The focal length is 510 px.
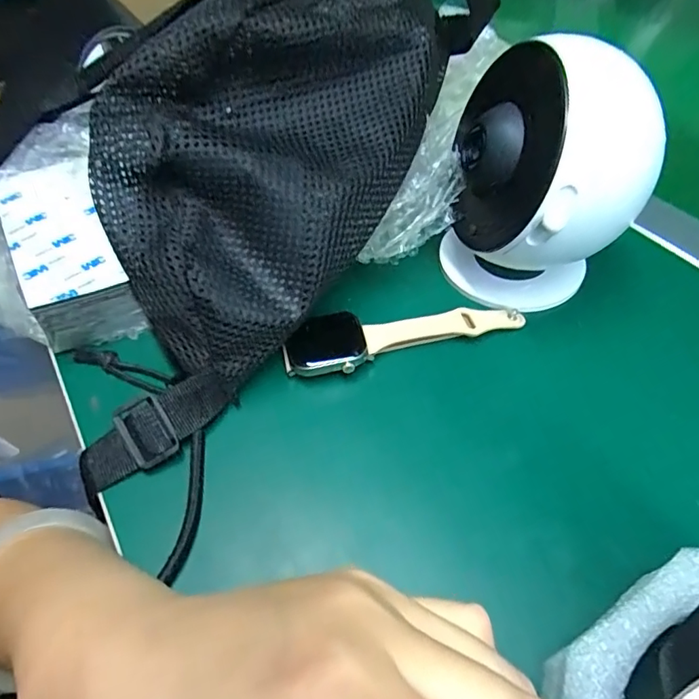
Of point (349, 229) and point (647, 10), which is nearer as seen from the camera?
point (349, 229)

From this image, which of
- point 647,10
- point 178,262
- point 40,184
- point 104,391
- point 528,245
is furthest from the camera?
point 647,10

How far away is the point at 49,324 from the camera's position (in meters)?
0.26

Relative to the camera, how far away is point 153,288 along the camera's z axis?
8.63 inches

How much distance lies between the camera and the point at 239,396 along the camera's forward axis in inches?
9.82

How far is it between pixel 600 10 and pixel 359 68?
72.7cm

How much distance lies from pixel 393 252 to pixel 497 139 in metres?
0.08

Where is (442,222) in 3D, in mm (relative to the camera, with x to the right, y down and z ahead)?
(51, -70, 281)

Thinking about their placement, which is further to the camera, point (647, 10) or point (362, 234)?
point (647, 10)

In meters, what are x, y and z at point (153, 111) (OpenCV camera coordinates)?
(-0.081, -0.099, 0.211)

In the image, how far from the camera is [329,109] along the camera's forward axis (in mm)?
259

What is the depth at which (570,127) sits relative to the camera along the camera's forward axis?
0.21 metres

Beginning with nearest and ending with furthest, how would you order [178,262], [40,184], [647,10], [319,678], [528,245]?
[319,678] < [178,262] < [528,245] < [40,184] < [647,10]

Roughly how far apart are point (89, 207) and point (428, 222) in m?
0.20

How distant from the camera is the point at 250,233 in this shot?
23.2cm

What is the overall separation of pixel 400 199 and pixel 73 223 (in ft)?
0.61

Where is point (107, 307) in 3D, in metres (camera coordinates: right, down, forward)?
(-0.125, -0.022, 0.264)

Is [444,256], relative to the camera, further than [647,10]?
No

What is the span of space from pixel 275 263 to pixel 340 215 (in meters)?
0.04

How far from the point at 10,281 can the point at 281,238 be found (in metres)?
0.17

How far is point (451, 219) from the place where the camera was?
28.1 centimetres

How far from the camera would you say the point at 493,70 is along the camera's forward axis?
0.855ft

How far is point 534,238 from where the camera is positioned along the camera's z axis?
0.774ft
